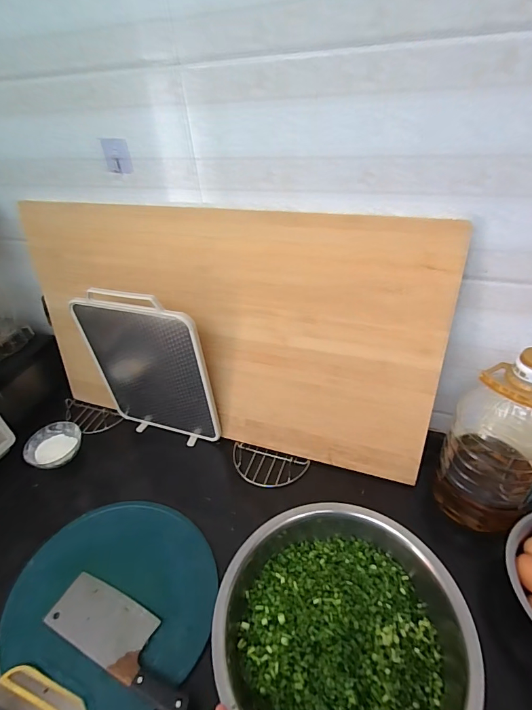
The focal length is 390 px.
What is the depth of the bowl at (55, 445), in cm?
89.8
